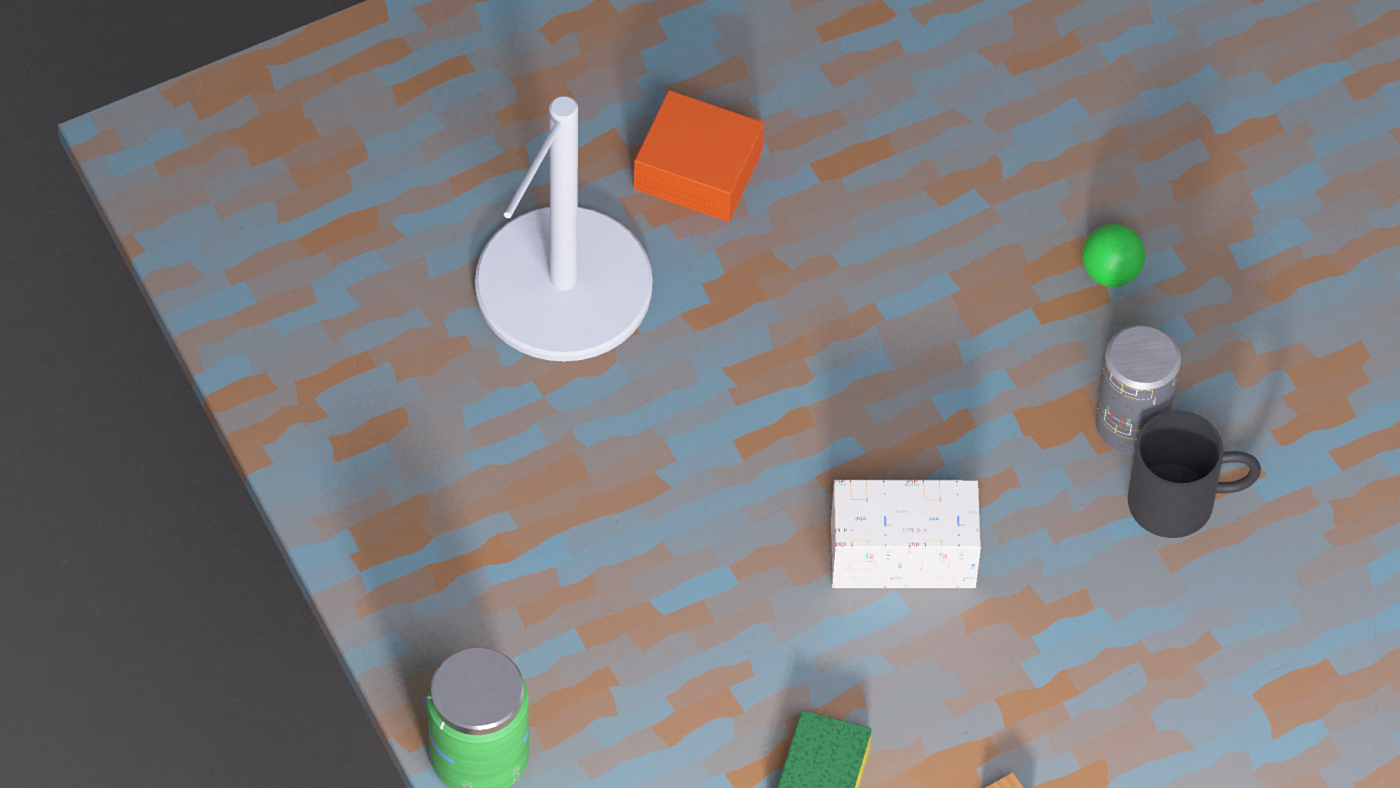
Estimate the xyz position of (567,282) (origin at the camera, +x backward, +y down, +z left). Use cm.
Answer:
(-530.8, -10.0, 11.9)

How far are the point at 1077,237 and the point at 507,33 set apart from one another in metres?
0.56

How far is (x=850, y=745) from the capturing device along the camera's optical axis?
506.5 centimetres

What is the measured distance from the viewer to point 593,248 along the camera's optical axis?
210.31 inches

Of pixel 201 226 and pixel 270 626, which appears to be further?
pixel 270 626

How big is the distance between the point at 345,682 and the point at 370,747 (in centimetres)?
8.1

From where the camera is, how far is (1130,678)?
5.14 meters

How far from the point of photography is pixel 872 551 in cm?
512.8

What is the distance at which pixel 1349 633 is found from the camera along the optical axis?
16.968ft

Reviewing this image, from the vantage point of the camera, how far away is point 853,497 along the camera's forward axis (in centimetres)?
514.6

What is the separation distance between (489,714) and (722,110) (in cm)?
69.4

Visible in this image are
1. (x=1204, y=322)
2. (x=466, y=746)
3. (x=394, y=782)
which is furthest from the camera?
(x=394, y=782)

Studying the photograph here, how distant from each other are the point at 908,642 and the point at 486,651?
0.39m

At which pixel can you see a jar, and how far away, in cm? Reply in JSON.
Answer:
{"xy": [478, 720], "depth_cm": 497.0}

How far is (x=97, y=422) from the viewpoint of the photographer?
6304 millimetres

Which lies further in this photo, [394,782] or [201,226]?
[394,782]

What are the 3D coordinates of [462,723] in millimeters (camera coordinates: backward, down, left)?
(-4969, 277, 199)

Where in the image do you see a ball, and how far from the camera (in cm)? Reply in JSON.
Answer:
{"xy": [1113, 255], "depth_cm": 530.3}

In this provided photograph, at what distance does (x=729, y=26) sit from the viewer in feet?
17.99
